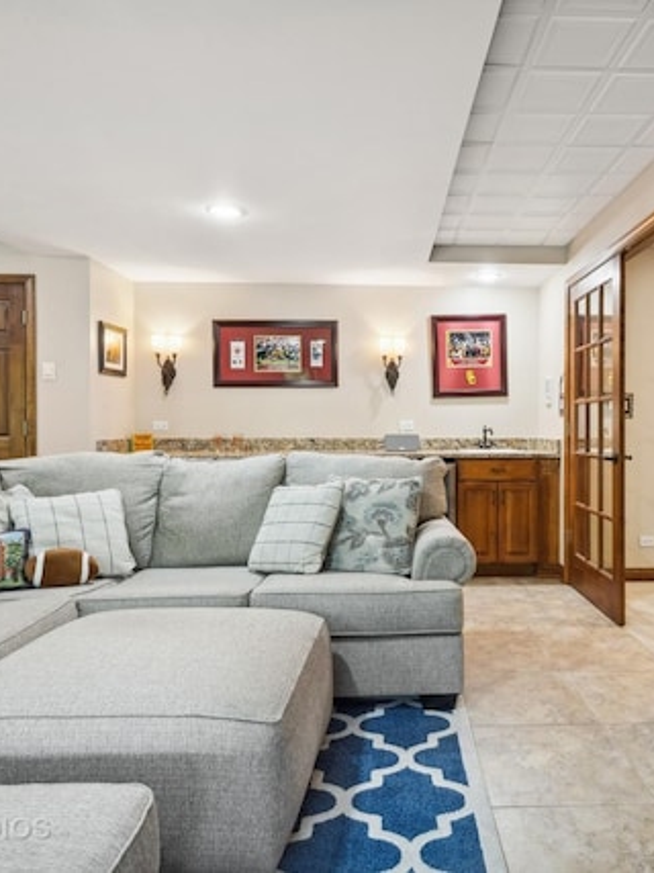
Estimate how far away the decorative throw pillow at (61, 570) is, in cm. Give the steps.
Edge pixels: (24, 570), (99, 566)
Physical span ≈ 28.1 cm
Span in pixels = √((99 − 24)² + (570 − 566)²) = 75 px
Focal length ≈ 650 px
Depth = focal length × physical span ÷ span in pixels = 650 × 28.1 ÷ 75 = 243.5 cm
